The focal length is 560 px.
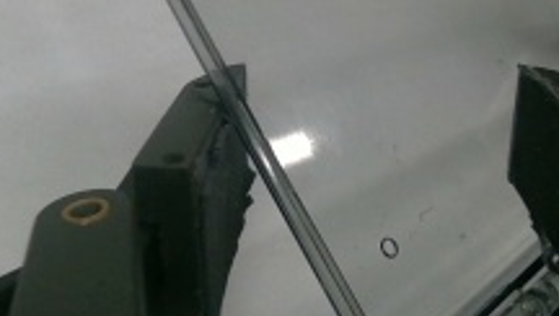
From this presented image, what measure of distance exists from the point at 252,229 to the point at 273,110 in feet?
0.096

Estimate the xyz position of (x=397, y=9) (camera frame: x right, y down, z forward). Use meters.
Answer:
(0.040, -0.050, 0.183)

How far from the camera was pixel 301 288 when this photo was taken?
122 millimetres

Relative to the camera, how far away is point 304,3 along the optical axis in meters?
0.165

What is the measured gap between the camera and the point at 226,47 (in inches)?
5.42

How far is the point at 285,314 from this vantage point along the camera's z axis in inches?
4.78

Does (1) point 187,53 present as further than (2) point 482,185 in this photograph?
No

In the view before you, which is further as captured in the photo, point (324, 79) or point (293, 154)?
point (324, 79)

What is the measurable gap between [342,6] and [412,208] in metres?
0.069

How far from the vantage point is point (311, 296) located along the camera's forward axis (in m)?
0.123

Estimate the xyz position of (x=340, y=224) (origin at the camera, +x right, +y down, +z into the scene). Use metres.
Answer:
(0.014, 0.014, 0.125)

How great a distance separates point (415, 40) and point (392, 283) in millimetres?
91

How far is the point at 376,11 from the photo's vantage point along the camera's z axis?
0.582 ft

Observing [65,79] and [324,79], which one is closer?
[65,79]

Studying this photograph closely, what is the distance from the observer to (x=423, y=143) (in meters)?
0.159

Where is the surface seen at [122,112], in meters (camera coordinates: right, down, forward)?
(-0.034, -0.010, 0.126)

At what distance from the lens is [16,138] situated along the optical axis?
114mm

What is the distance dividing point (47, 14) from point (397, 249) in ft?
0.313

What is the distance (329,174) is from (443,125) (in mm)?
52

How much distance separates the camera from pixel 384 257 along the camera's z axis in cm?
12.5

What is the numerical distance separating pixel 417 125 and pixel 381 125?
0.046 feet
